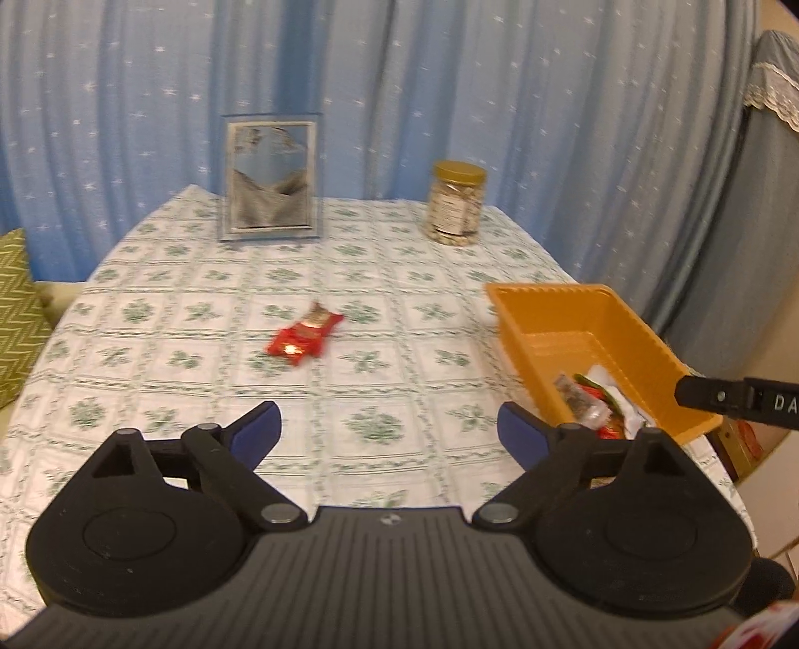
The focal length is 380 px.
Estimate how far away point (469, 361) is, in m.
0.417
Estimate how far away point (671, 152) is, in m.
0.902
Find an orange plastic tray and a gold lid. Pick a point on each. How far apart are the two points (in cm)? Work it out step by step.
Orange plastic tray: at (556, 330), depth ≈ 47.3 cm
Gold lid: at (456, 172), depth ≈ 60.1 cm
Difference across the image ≈ 28.8 cm
Depth difference = 60.1 - 47.3 = 12.8 cm
Straight-line distance = sqrt(difference across the image^2 + depth difference^2) = sqrt(28.8^2 + 12.8^2) = 31.5 cm
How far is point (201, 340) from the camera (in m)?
0.394
